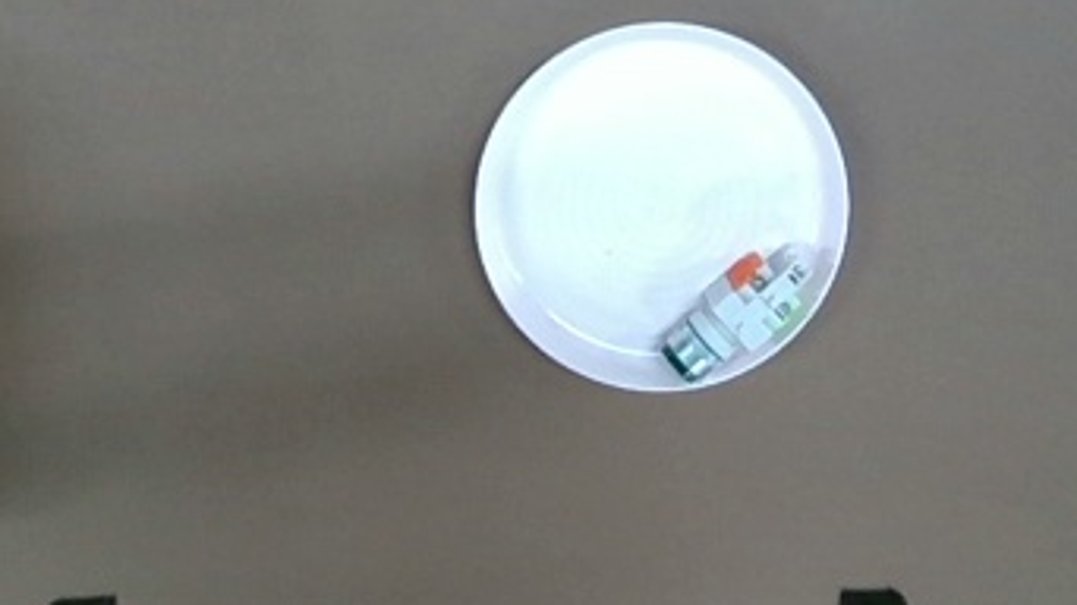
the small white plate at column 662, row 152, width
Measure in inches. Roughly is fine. Something like 7 inches.
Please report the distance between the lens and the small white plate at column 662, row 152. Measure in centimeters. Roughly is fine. Somewhere near 61 centimeters.
